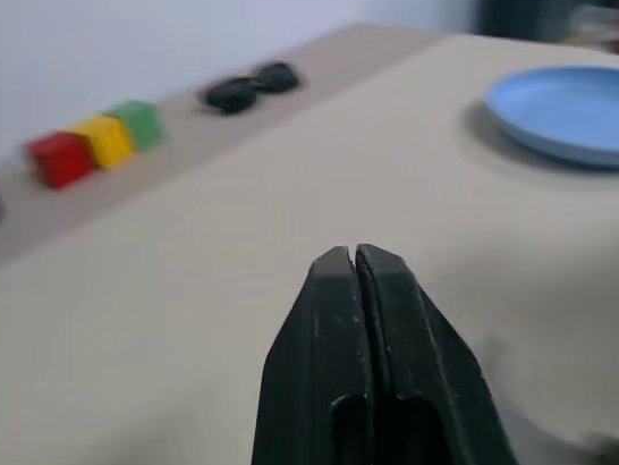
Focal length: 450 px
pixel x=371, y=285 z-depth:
0.076 m
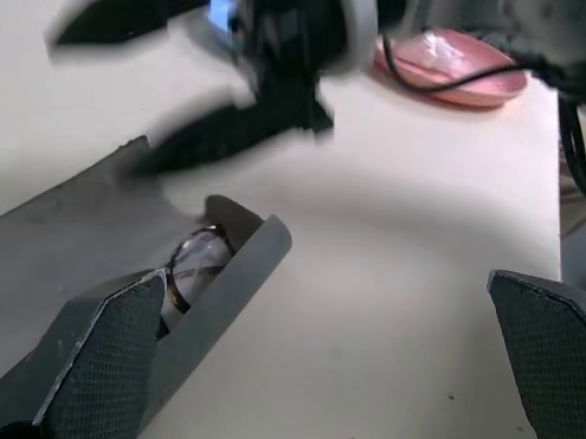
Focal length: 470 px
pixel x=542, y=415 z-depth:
0.081 m
